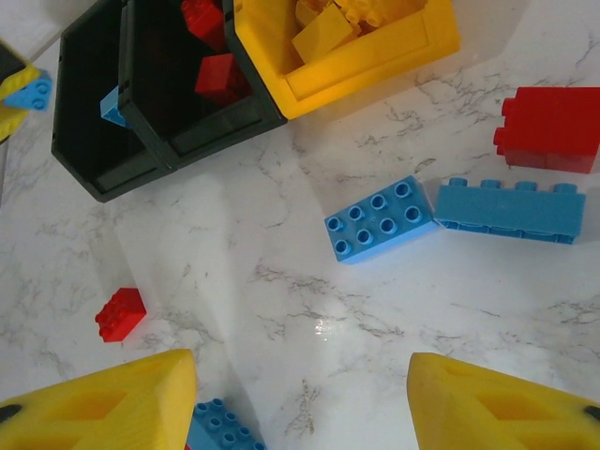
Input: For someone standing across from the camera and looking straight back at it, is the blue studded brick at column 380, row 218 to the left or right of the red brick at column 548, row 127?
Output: right
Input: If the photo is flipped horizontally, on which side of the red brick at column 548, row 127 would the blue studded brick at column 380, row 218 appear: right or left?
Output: right
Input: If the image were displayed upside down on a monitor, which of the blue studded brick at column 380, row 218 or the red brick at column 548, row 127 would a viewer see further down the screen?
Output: the red brick
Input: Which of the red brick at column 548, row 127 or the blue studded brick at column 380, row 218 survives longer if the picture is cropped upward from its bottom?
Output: the red brick
